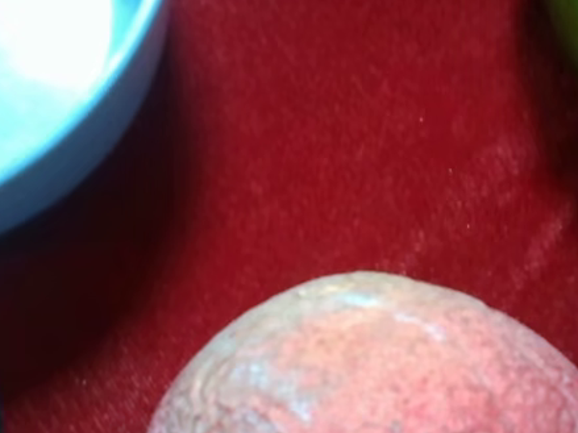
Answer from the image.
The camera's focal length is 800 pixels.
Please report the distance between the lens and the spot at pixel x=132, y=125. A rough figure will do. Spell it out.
seventeen centimetres
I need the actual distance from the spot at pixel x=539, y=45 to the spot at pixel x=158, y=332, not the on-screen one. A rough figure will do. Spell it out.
ten centimetres
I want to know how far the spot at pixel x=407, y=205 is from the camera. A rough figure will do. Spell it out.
seventeen centimetres
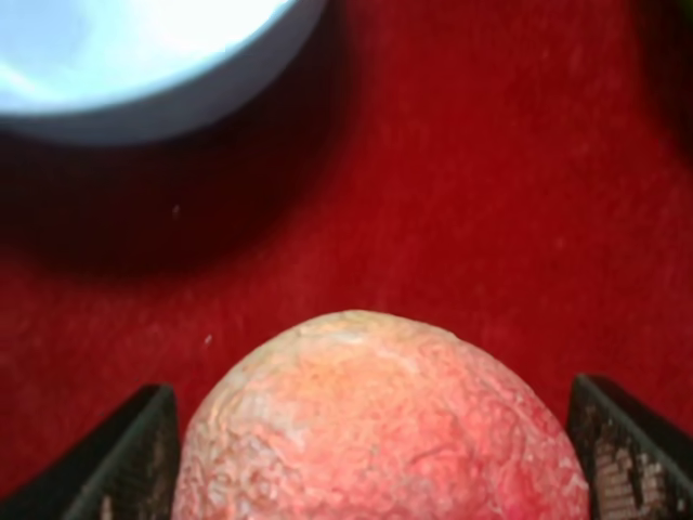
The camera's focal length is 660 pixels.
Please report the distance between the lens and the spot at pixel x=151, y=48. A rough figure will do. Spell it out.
sixteen centimetres
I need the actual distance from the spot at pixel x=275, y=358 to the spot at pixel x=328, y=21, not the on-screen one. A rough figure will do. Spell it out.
ten centimetres
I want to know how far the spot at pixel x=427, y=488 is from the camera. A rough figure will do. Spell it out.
eight centimetres
